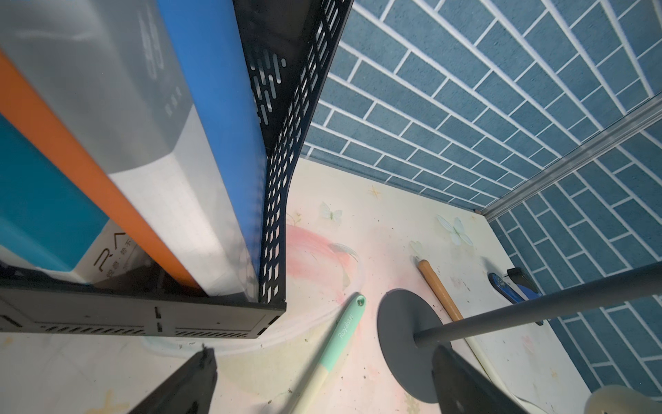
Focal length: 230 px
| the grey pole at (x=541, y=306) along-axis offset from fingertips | 8.6 cm |
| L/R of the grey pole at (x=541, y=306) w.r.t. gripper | right |
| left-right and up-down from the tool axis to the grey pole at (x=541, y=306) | right: 19.0 cm, down: 6.5 cm |
